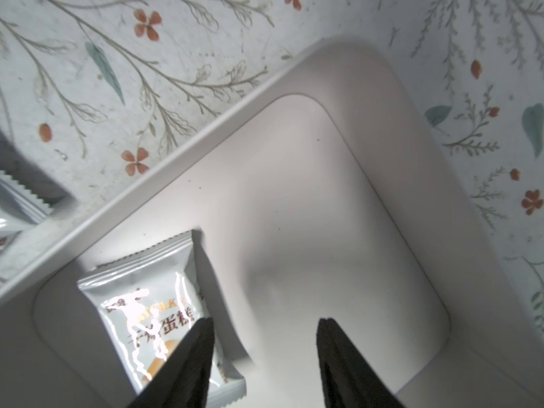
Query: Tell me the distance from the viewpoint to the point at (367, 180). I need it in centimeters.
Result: About 13.6 centimeters from the camera.
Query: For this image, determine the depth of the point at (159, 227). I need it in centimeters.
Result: I'd estimate 12.0 centimeters.
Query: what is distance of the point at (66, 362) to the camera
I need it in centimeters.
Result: It's 12.0 centimeters away.
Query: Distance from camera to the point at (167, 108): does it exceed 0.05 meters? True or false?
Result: true
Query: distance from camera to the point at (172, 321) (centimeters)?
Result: About 11.0 centimeters.
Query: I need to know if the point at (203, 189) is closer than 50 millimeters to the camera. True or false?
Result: false
